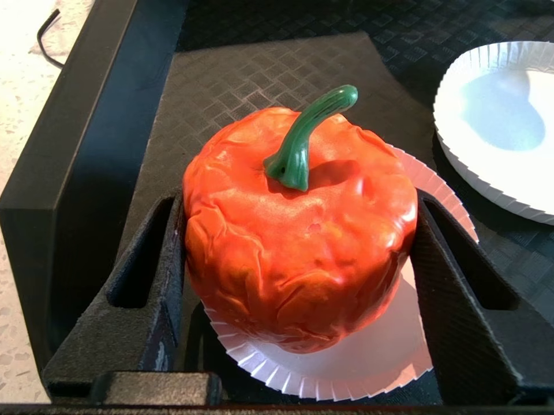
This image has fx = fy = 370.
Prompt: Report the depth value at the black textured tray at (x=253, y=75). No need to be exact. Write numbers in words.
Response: twenty-two centimetres

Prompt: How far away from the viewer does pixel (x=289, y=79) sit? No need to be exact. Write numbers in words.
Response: twenty-one centimetres

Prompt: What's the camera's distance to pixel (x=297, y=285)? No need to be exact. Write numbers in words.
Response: nine centimetres

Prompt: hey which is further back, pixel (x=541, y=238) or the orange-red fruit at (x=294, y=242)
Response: pixel (x=541, y=238)

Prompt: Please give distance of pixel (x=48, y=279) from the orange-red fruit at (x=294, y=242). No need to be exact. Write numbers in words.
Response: eleven centimetres

